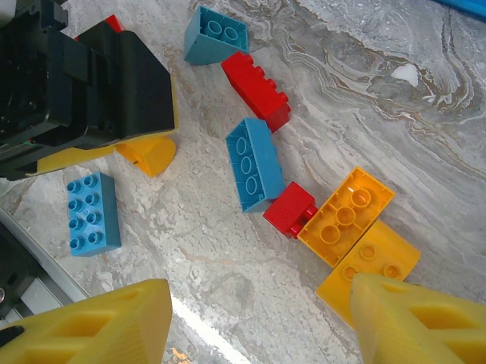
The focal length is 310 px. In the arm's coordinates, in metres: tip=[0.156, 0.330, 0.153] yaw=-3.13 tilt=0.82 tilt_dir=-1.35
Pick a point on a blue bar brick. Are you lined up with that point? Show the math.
Blue bar brick: at (256, 168)
Spot straight below the gripper: (304, 288)
Offset right in the image ≈ -0.023 m
Offset up in the image ≈ 0.078 m
Image right, in the arm's axes = (cos(yaw), sin(yaw)) = (cos(-3.13), sin(-3.13)) = (-1.000, -0.012)
Image up, in the arm's axes = (-sin(yaw), cos(yaw)) = (0.012, -1.000)
Move = offset right * image right + offset up * image up = -0.023 * (-1.000, -0.012) + 0.078 * (0.012, -1.000) = (0.024, -0.078) m
Goal = tip + move = (0.156, 0.330) + (0.024, -0.078) = (0.180, 0.252) m
Distance to move = sqrt(0.024^2 + (-0.078)^2) = 0.082 m
Lined up (within 0.02 m)? 0.082 >= 0.02, so no
